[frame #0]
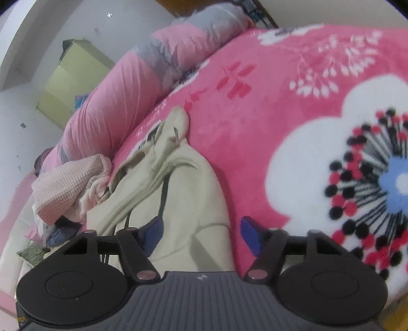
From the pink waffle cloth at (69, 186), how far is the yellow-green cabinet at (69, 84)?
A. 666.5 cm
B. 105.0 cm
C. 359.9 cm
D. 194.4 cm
D. 194.4 cm
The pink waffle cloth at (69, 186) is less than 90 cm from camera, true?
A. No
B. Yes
B. Yes
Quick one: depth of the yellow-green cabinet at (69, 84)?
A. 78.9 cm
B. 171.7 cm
B. 171.7 cm
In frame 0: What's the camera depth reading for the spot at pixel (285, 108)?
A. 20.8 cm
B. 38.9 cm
A. 20.8 cm
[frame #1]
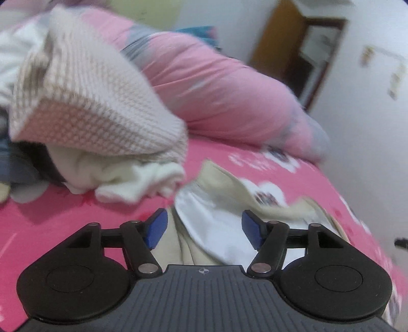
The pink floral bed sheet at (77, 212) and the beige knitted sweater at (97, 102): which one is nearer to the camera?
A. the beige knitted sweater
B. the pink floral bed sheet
A. the beige knitted sweater
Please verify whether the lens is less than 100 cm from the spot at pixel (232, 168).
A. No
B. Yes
B. Yes
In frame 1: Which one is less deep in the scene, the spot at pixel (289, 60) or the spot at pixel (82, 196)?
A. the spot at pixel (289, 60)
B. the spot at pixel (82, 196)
B. the spot at pixel (82, 196)
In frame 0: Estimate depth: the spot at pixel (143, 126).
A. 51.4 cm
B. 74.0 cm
B. 74.0 cm
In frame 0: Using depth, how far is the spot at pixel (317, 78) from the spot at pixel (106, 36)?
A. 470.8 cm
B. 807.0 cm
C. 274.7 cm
C. 274.7 cm
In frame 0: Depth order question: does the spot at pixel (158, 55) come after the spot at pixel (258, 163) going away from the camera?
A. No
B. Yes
B. Yes
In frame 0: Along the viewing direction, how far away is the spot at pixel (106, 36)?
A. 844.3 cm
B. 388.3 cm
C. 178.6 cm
C. 178.6 cm
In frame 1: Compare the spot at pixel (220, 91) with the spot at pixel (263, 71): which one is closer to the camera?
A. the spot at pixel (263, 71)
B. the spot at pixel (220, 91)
B. the spot at pixel (220, 91)
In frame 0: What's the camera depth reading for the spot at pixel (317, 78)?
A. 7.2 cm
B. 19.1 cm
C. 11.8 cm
B. 19.1 cm
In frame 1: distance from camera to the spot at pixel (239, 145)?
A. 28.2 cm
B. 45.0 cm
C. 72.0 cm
C. 72.0 cm
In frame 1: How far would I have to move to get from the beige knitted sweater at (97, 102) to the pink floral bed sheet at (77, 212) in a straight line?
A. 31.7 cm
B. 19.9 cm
B. 19.9 cm
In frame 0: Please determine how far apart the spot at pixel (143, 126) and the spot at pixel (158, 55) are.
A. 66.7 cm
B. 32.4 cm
B. 32.4 cm
